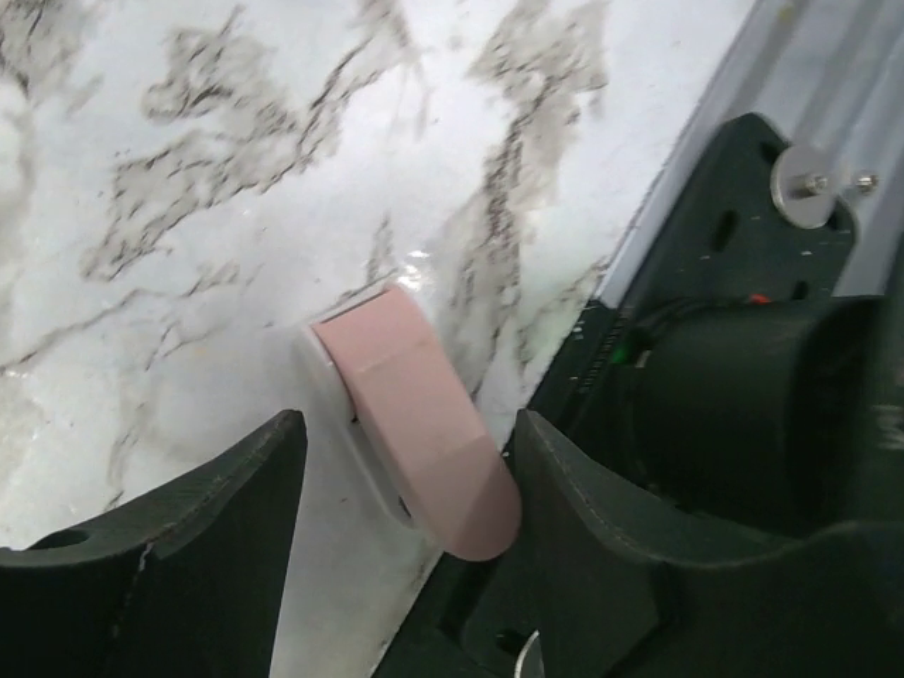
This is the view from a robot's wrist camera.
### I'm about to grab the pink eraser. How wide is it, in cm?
2.3

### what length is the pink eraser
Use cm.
6.5

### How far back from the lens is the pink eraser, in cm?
13.6

